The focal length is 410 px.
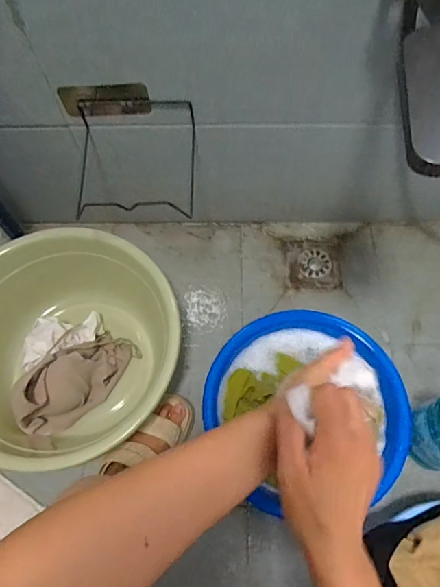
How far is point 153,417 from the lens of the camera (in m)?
0.737

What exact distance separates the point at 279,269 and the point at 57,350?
0.471 m

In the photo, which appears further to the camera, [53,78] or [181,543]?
[53,78]

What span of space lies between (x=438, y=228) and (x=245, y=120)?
0.517m

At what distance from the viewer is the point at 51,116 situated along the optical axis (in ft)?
2.103

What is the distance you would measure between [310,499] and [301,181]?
0.619 m

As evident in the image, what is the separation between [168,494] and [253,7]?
543 millimetres

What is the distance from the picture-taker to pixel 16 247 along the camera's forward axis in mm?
682

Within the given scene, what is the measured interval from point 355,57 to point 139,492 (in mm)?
563

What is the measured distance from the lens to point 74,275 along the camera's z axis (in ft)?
2.729

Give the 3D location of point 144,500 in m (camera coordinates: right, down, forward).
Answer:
(-0.050, 0.138, 0.275)

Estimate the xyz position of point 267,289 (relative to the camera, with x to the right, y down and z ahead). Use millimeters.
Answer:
(101, -9, 874)

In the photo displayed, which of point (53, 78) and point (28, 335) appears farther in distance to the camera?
point (28, 335)

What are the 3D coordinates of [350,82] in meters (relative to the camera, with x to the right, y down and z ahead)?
(0.180, -0.290, 0.568)

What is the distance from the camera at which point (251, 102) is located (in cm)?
62.9

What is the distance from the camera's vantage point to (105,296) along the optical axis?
0.888 metres

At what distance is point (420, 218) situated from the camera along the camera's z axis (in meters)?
0.894

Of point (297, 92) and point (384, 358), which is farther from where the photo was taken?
point (384, 358)

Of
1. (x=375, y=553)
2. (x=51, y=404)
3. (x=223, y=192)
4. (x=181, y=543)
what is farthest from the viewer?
(x=223, y=192)

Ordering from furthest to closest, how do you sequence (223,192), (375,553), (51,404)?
(223,192), (51,404), (375,553)

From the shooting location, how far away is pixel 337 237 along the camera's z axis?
91.3cm

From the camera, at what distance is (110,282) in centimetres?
88.5

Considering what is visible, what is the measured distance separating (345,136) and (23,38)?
0.503 m
